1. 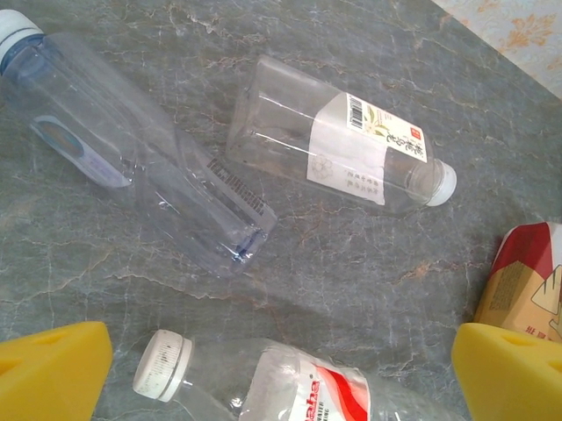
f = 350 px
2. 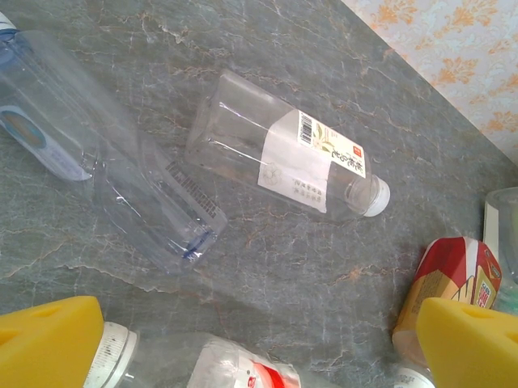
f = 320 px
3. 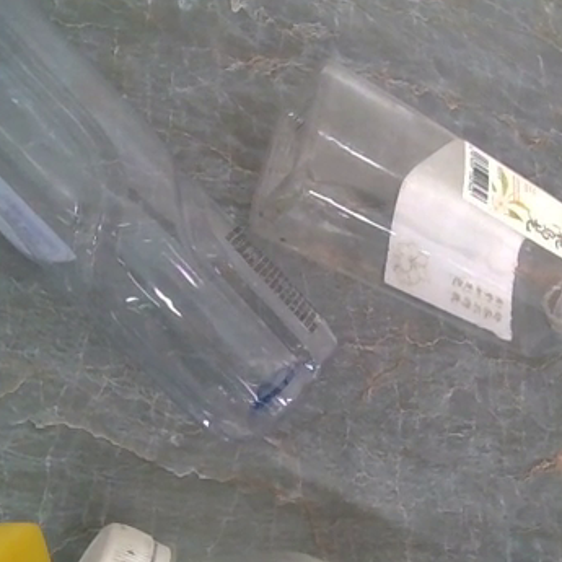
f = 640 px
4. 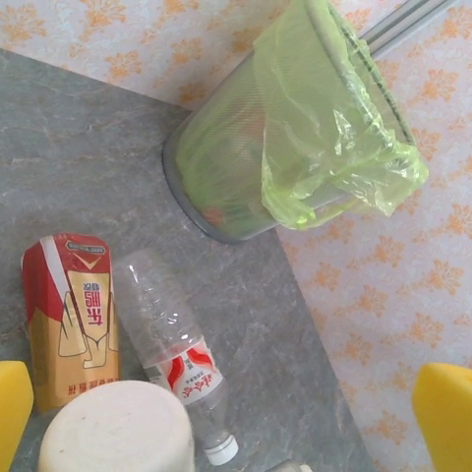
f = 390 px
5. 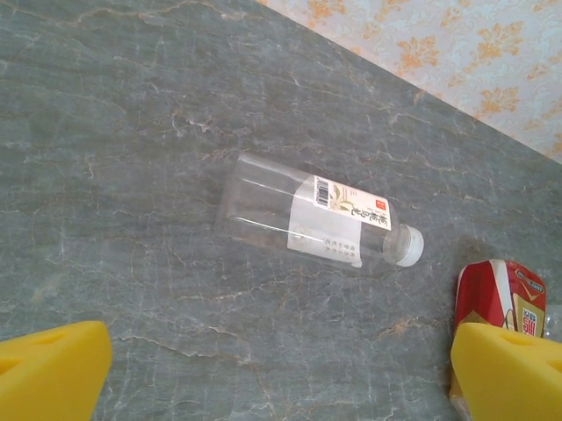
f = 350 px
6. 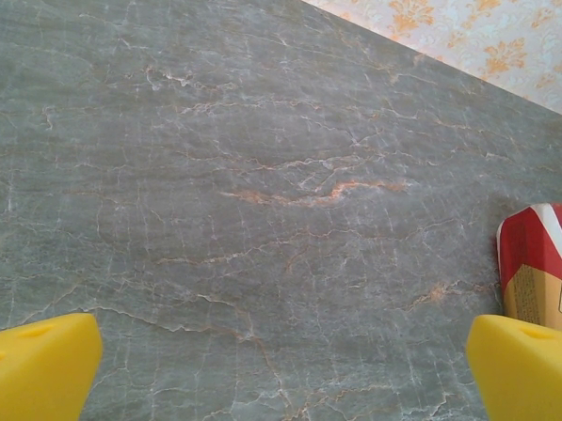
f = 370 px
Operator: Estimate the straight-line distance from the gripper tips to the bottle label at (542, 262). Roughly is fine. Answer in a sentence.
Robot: The gap is 27 centimetres.
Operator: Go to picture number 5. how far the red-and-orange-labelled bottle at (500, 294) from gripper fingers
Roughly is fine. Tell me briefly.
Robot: Something like 31 centimetres.
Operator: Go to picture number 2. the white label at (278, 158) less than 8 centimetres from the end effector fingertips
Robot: no
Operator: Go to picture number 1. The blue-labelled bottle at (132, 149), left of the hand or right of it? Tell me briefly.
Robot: Left.
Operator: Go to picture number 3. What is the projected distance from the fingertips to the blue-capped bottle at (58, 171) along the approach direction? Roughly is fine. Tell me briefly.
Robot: The blue-capped bottle at (58, 171): 11 centimetres.
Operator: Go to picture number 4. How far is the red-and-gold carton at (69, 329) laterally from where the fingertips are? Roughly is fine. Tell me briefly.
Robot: Probably 12 centimetres to the left.
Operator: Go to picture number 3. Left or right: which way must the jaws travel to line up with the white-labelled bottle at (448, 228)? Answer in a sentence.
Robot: For the white-labelled bottle at (448, 228), it's right.
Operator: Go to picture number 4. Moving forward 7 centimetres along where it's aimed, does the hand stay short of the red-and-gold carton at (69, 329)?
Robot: yes
